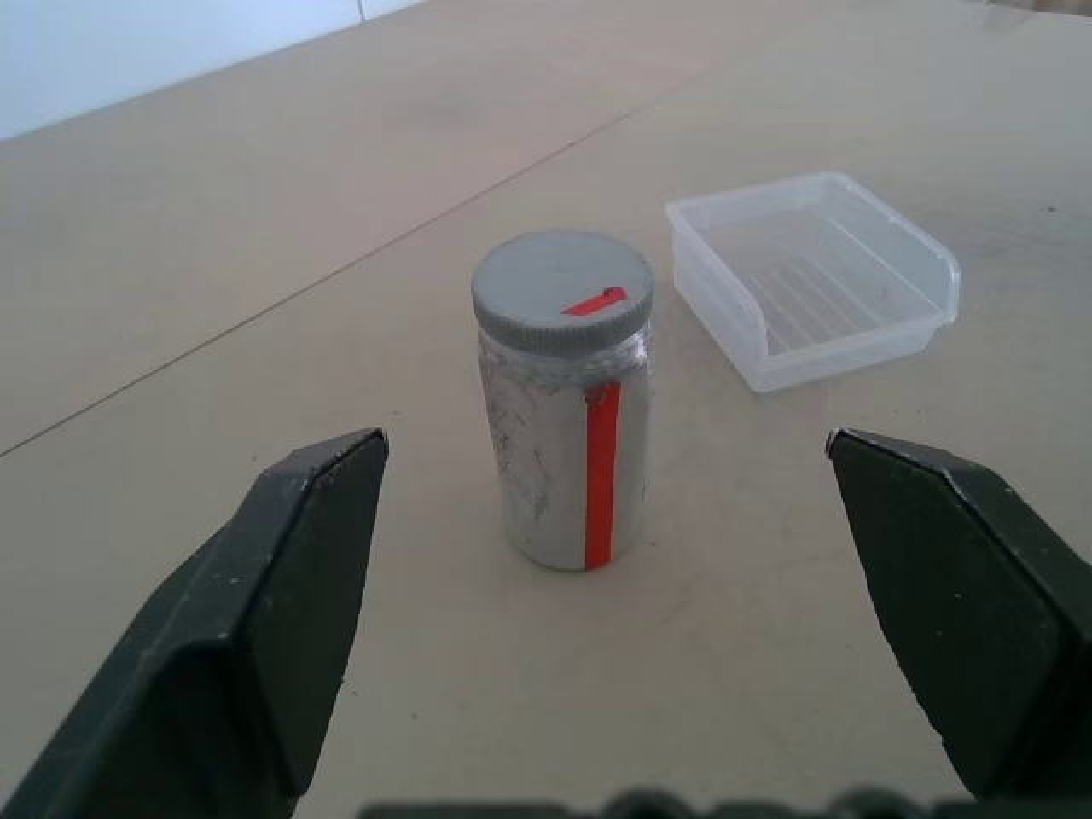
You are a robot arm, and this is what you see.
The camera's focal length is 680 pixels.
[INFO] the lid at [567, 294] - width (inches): 2
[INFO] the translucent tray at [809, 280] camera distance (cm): 34
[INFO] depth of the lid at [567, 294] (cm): 17
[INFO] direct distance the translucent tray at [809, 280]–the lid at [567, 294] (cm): 21
